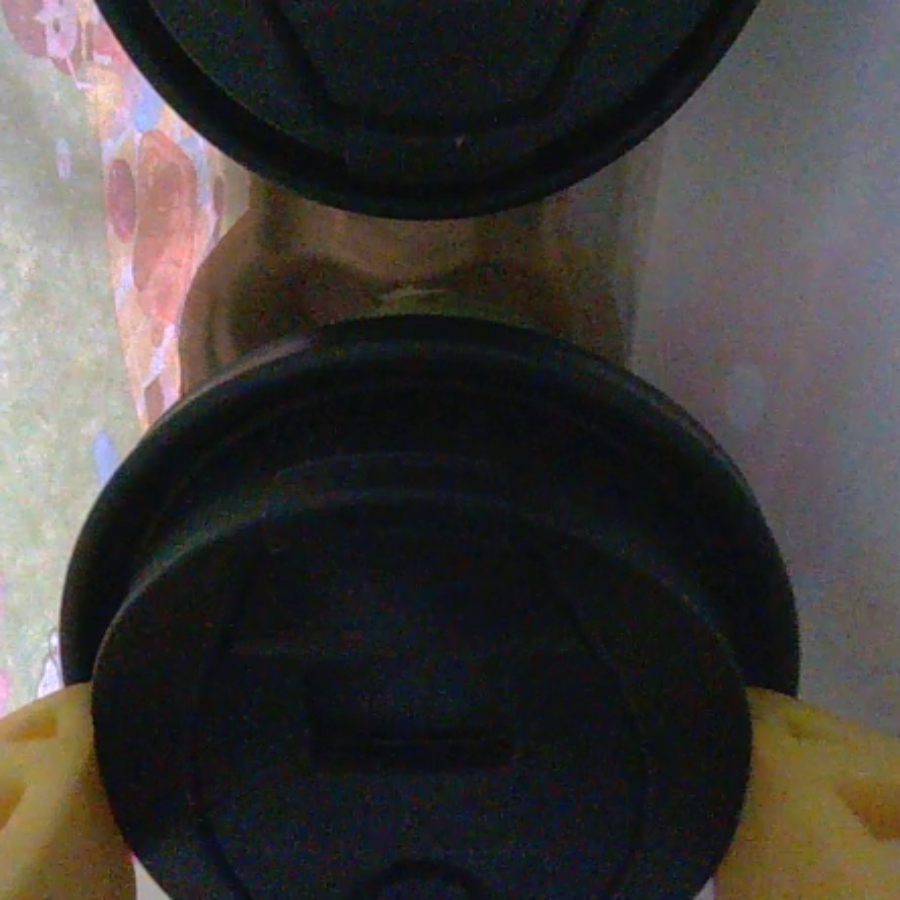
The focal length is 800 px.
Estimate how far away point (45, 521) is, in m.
0.127
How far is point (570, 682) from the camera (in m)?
0.073
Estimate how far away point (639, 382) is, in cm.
8.5
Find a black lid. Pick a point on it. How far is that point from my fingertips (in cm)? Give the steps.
Where the fingertips would meet: at (428, 740), depth ≈ 9.3 cm
Black lid: at (442, 598), depth ≈ 7.1 cm
Forward = object depth - fingertip depth = 7.1 - 9.3 = -2.2 cm
Right of the fingertips ≈ 0.1 cm
Down from the fingertips ≈ -2.1 cm
Total distance = √(forward² + right² + down²) = √((-2.2)² + 0.1² + (-2.1)²) = 3.0 cm
